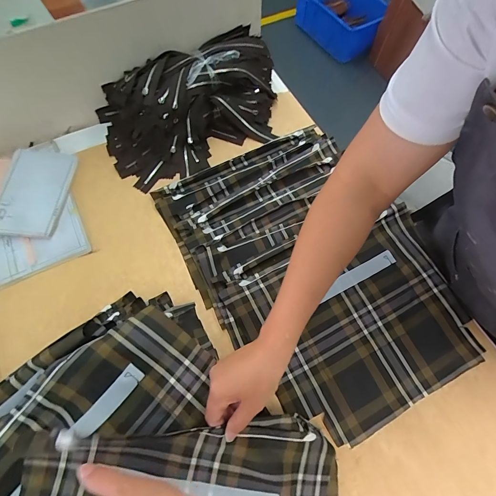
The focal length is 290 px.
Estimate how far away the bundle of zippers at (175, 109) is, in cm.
57.1
